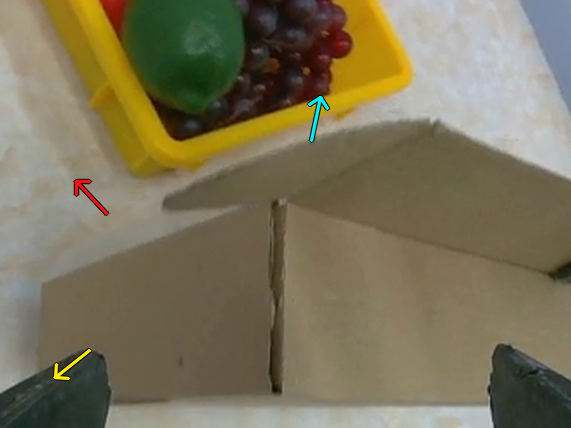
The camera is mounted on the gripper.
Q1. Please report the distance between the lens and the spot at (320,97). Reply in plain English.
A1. The z-distance from the camera to the spot at (320,97) is 50.0 centimetres.

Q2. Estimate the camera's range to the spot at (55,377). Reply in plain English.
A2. In camera coordinates, the spot at (55,377) has a depth of 12.2 centimetres.

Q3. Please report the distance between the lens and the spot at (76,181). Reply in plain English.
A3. Looking through the camera, the spot at (76,181) is about 40.9 centimetres away.

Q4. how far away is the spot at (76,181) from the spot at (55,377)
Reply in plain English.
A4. The distance of the spot at (55,377) from the spot at (76,181) is about 30.3 centimetres.

